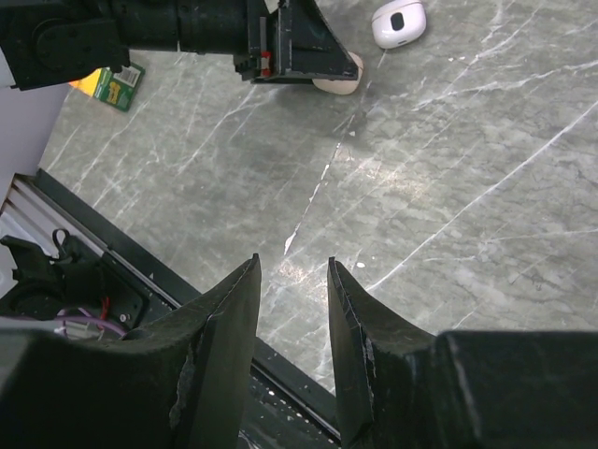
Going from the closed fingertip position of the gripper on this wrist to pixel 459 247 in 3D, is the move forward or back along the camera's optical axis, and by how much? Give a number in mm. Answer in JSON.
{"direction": "forward", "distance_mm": 198}

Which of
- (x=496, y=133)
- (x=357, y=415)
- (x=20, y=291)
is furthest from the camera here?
(x=20, y=291)

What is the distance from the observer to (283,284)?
0.419m

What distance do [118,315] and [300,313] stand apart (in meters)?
0.277

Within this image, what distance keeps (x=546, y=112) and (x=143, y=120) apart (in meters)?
0.507

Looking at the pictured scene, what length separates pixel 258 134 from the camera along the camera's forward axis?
0.454 m

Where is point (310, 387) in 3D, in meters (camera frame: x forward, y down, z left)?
(0.395, 0.178, -0.005)

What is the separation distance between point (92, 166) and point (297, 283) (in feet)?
1.315

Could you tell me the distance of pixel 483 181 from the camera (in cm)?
34.4

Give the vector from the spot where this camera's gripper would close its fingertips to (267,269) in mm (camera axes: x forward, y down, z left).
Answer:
(280, 37, 39)

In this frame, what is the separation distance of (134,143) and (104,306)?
239 mm

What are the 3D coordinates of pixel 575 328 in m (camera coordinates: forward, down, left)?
(0.305, 0.089, -0.226)

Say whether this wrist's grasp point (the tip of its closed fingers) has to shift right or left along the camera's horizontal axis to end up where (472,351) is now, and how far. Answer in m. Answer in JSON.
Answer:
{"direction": "right", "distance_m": 0.020}

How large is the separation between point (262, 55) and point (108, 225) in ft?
1.260

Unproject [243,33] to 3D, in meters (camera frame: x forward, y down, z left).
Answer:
(0.317, -0.164, 0.054)

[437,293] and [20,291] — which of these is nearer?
[437,293]

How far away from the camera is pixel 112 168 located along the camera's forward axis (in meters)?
0.559

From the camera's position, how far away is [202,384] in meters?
0.072

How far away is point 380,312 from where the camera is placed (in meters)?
0.091

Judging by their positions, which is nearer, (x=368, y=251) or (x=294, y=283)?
(x=368, y=251)

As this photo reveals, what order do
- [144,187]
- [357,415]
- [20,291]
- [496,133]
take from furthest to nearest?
1. [144,187]
2. [20,291]
3. [496,133]
4. [357,415]

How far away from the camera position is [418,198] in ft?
1.205

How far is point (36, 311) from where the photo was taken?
0.435 meters

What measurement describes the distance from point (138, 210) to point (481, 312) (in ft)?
1.497

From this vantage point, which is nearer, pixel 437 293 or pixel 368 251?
pixel 437 293

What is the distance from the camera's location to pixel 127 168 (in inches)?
21.44

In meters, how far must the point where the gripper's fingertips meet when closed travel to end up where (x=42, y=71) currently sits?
0.246
